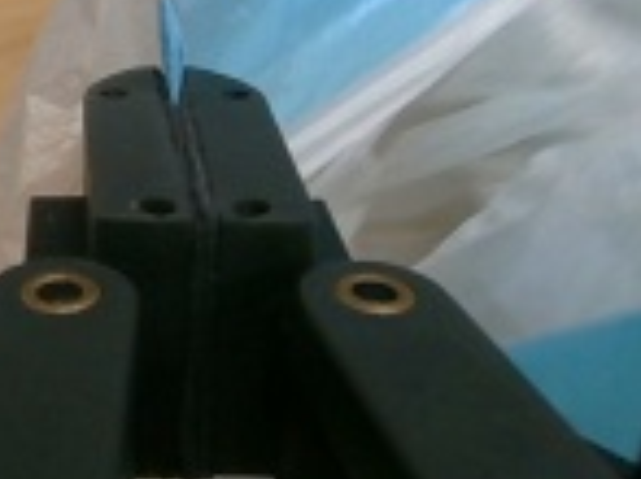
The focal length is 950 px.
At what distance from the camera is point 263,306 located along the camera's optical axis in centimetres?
8.9

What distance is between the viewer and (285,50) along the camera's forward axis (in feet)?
0.486

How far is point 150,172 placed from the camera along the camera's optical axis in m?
0.093

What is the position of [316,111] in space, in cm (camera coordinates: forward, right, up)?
(15.6, -0.1, 2.1)

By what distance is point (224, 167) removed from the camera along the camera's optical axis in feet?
0.314

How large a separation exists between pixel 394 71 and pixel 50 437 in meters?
0.110

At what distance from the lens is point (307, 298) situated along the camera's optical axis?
80 millimetres

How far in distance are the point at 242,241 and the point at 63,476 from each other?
3.4 centimetres

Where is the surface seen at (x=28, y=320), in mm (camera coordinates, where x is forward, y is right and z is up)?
(71, -23, -6)

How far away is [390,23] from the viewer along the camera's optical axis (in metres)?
0.156

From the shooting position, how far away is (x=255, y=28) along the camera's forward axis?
0.467 ft

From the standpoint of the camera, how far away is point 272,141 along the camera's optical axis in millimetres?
103

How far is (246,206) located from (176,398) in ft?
0.063

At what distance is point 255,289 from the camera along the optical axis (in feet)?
0.290

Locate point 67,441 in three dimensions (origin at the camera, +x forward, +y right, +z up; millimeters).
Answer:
(60, -16, -13)

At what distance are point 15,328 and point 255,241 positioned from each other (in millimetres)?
25

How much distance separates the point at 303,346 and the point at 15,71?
0.976 ft
